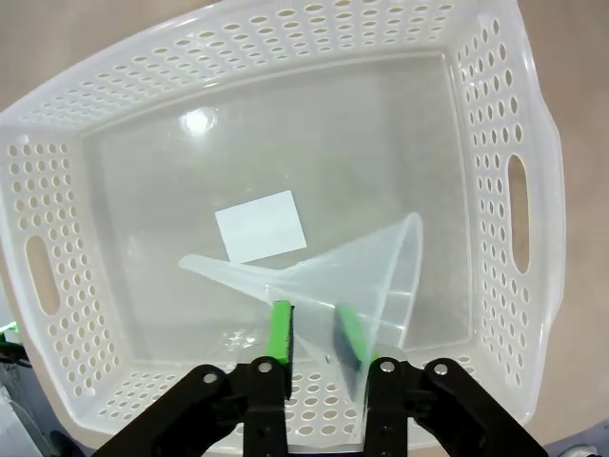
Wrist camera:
Prompt: Measure the straight-line distance from the white paper label @ (260, 225) to point (319, 423). (in mm)
Response: The real-world distance between the white paper label @ (260, 225) and point (319, 423) is approximately 122 mm.

Prompt: Depth of the white paper label @ (260, 225) from the viewer? (in mm)
Response: The distance between the lens and the white paper label @ (260, 225) is 212 mm.

Prompt: What's the distance to point (285, 374) from the camera position? (in mm)
Response: The z-distance from the camera to point (285, 374) is 104 mm.

Prompt: From where this photo was taken, how far away is point (291, 63)? (in mm)
Response: Point (291, 63) is at a depth of 184 mm.

Prompt: Give me the range from the camera to point (465, 219). (in mm)
Response: The distance between the lens and point (465, 219) is 194 mm.

Prompt: does point (127, 255) exceed 300 mm in distance from the camera
Response: Nope.

Prompt: What's the distance to point (424, 93) from the camera position? (in mm)
Response: The camera is separated from point (424, 93) by 182 mm.

Prompt: what is distance between point (291, 63) and point (101, 417)
(in mm)
Response: The Euclidean distance from point (291, 63) to point (101, 417) measures 260 mm.

